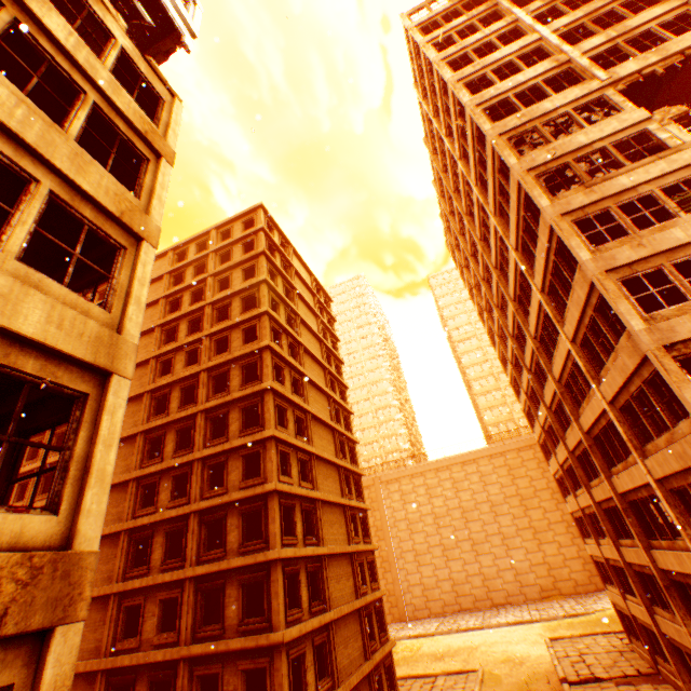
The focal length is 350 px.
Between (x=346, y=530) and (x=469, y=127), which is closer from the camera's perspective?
(x=469, y=127)

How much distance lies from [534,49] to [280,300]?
71.8ft

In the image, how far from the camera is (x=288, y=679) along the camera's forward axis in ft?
48.2

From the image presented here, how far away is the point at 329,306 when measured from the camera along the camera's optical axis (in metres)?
42.5

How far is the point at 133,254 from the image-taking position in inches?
257

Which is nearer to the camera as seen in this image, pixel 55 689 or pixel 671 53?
pixel 55 689

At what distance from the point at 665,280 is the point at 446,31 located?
825 inches

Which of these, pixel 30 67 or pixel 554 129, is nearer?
pixel 30 67

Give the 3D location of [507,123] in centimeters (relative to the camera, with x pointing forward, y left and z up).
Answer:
(1644, -773, 1056)

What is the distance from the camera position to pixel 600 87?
15328mm

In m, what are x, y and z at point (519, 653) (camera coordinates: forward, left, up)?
(27.42, -13.84, -24.47)

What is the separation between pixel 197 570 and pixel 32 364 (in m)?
17.6

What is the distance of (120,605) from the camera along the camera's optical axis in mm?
18562

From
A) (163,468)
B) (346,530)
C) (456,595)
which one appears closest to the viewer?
(163,468)

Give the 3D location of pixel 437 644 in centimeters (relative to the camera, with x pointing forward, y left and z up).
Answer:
(3266, -873, -2822)

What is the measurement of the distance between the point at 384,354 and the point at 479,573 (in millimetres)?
42986

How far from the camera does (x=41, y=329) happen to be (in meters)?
4.41

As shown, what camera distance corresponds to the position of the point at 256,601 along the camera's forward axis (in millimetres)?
20750

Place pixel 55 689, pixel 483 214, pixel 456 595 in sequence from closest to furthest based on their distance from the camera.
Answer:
pixel 55 689 → pixel 483 214 → pixel 456 595

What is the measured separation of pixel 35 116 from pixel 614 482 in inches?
904

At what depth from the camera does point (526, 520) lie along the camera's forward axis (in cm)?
4572

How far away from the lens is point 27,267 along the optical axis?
4637 millimetres

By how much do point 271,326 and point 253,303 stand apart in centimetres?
447
